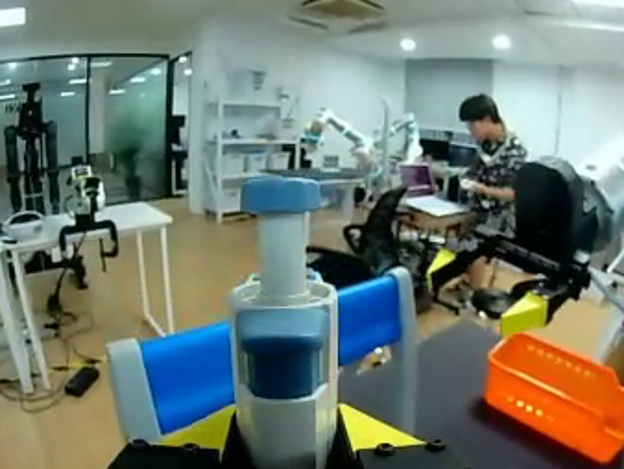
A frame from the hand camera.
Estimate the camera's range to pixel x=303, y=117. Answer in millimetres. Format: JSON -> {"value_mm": 5312}
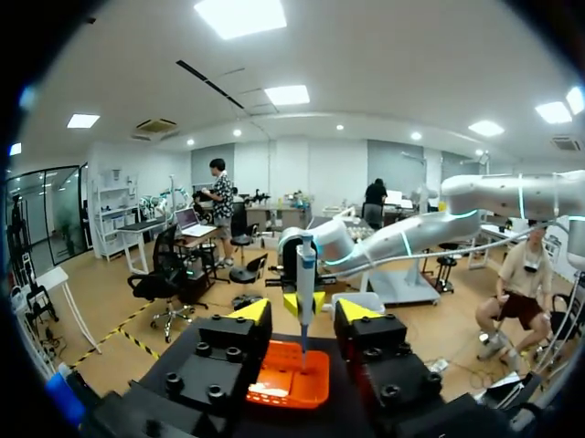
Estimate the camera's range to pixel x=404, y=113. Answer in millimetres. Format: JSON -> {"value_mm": 2681}
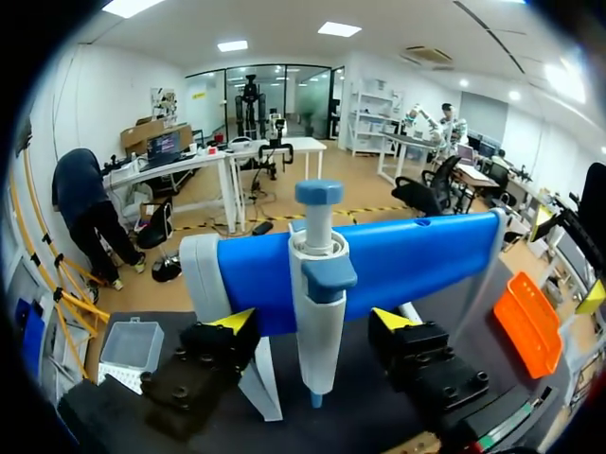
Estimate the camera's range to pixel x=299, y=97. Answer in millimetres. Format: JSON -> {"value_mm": 4464}
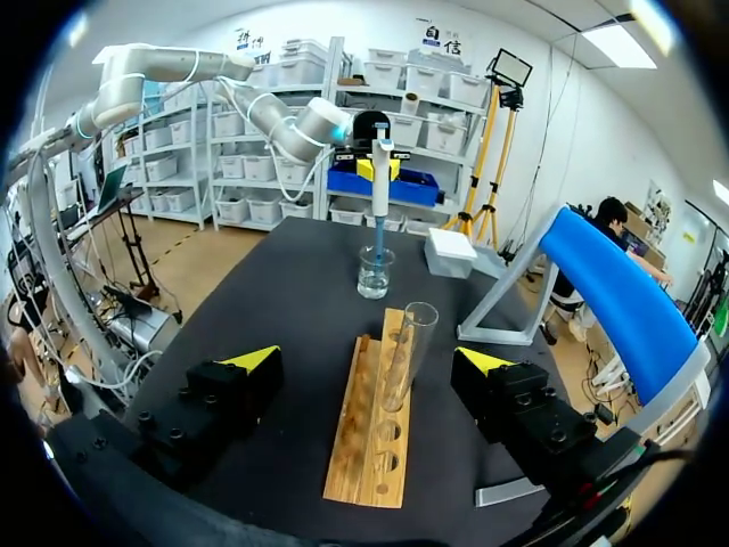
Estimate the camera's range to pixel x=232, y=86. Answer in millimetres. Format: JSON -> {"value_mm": 470}
